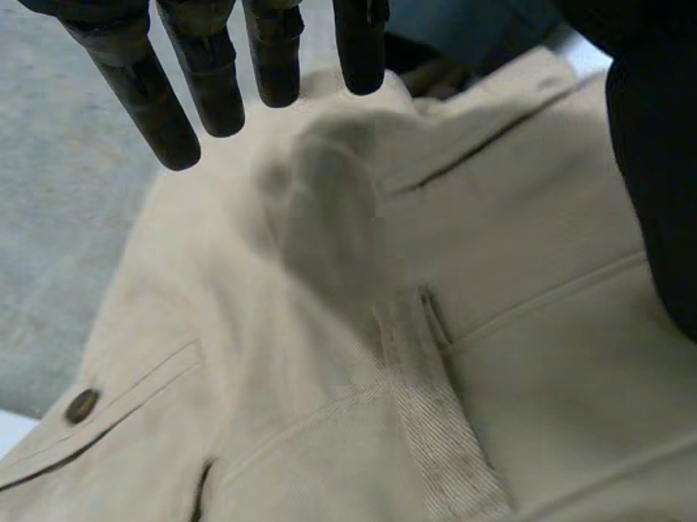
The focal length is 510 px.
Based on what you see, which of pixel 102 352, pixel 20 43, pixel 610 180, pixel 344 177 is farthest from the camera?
pixel 20 43

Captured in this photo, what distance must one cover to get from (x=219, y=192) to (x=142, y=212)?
0.159 feet

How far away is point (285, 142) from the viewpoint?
19.5 centimetres

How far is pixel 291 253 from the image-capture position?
15.3cm

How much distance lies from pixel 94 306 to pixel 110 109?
0.19 metres

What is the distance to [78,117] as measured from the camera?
47.2 cm

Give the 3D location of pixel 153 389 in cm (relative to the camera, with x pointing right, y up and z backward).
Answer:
(-7.0, -4.7, -18.6)

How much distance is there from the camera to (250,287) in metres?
0.17

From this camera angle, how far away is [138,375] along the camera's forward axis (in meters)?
0.20

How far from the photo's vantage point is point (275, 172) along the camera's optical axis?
18.9cm

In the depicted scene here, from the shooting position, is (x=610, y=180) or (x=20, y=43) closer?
(x=610, y=180)

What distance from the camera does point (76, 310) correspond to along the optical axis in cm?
50.6

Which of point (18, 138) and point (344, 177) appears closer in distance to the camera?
point (344, 177)

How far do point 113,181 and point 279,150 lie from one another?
359mm

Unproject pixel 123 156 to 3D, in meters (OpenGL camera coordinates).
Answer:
(-0.210, 0.097, -0.493)

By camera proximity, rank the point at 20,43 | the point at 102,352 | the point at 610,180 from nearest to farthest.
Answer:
the point at 610,180 < the point at 102,352 < the point at 20,43

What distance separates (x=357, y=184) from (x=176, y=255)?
0.285 feet

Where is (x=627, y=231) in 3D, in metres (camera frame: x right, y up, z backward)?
(0.064, 0.007, -0.114)

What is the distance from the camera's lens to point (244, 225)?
18.9 centimetres

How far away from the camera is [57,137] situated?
469mm

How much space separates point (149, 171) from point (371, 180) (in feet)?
1.32

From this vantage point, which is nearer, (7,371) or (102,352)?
(102,352)

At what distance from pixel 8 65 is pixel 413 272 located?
461mm
